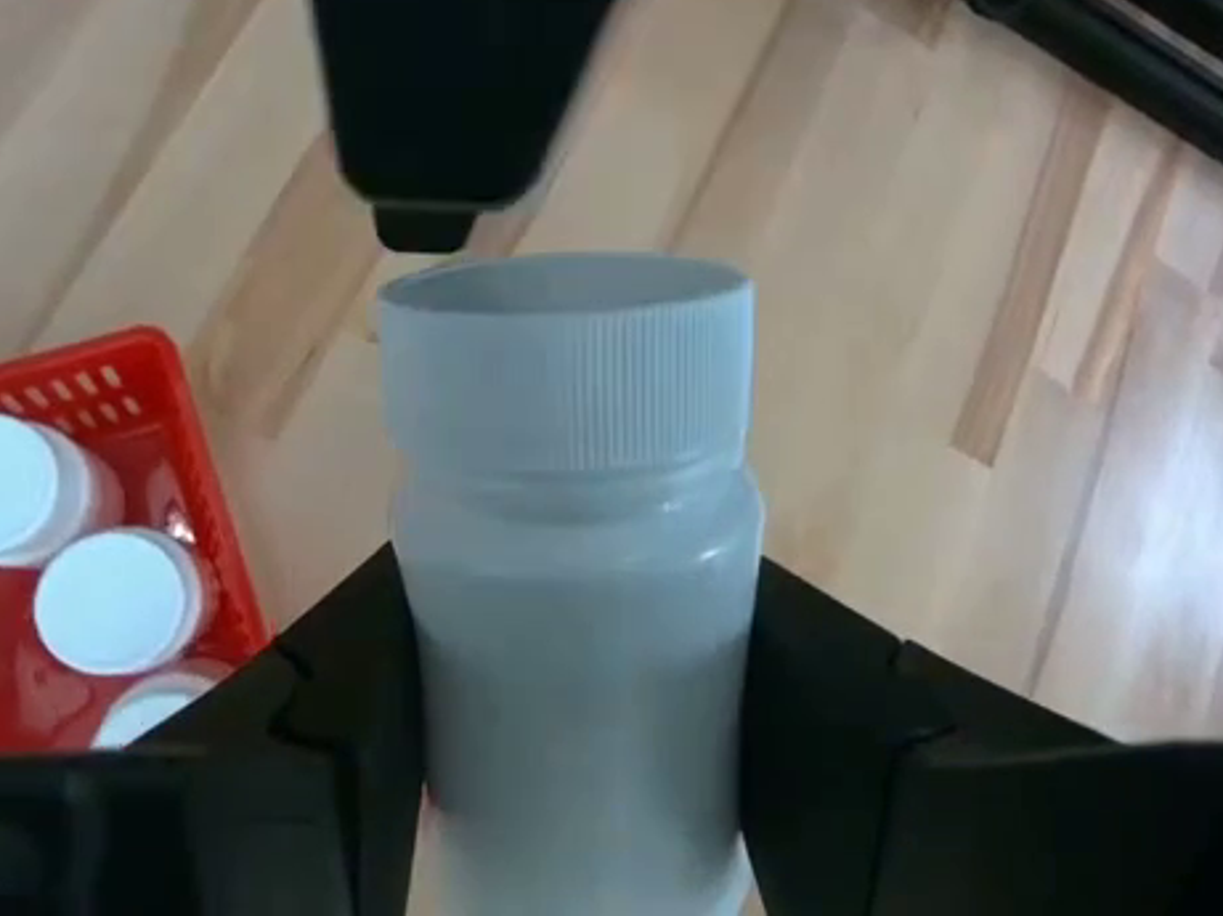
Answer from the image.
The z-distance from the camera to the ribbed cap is 0.070 m.
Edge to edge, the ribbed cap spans 0.033 m.
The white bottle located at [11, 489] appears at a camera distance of 0.214 m.
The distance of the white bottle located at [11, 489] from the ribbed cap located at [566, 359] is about 0.193 m.
